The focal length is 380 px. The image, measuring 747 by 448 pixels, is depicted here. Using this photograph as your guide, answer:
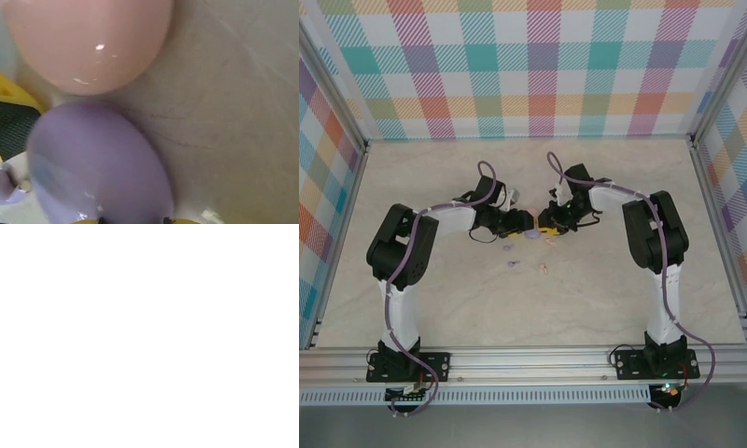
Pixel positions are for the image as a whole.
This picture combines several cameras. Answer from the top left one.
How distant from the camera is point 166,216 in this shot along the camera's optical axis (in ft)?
0.320

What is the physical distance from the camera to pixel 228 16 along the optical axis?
72 mm

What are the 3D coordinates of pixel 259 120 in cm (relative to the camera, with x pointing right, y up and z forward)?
(2.2, -0.2, 7.6)

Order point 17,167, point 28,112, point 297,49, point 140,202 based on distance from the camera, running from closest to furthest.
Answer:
point 297,49 → point 140,202 → point 28,112 → point 17,167

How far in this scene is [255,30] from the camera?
0.228 ft

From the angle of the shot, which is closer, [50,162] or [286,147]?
[286,147]

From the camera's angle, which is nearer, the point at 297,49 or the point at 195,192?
the point at 297,49

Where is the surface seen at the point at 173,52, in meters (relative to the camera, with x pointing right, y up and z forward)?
(0.005, 0.013, 0.084)

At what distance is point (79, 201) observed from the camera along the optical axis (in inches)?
3.83

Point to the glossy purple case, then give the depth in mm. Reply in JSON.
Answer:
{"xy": [98, 176], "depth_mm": 92}

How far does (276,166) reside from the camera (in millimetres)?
78

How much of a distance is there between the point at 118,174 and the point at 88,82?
0.082 ft

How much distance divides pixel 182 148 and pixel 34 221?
0.392ft

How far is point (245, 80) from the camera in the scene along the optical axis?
7.5cm

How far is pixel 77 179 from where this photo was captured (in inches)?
3.78

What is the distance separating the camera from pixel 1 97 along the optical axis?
123 millimetres

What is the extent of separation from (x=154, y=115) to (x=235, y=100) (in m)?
0.025

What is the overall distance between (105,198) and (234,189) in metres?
0.030
